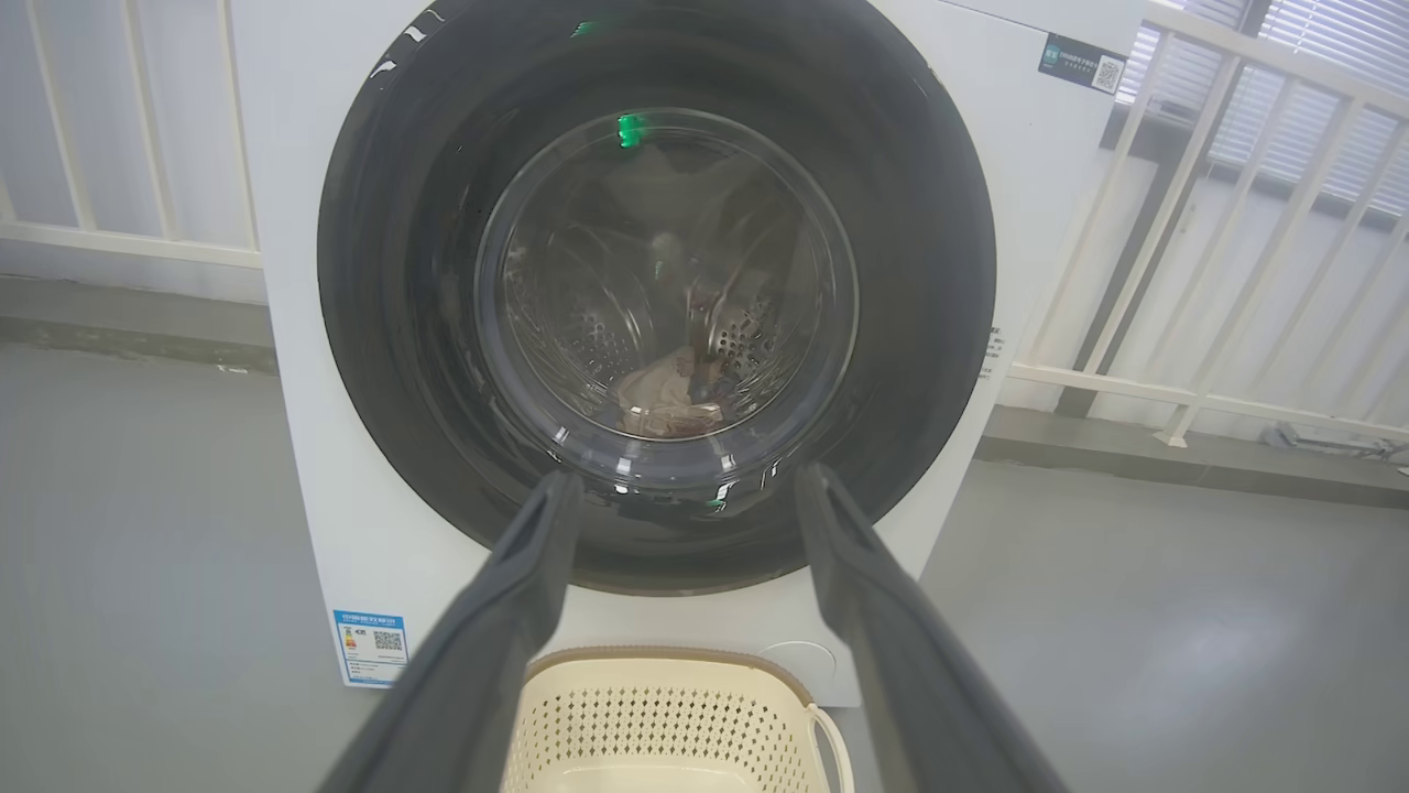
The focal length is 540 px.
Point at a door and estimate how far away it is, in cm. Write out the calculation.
Pixel: (915, 275)
Edges: (320, 297), (993, 297)
Apparent size = 993 - 320 = 673 px
True size ≈ 44.6 cm
Depth = focal length × true size / apparent size = 540 × 44.6 / 673 = 35.8 cm
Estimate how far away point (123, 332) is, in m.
1.023
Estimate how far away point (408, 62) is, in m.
0.296
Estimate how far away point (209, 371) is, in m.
1.119
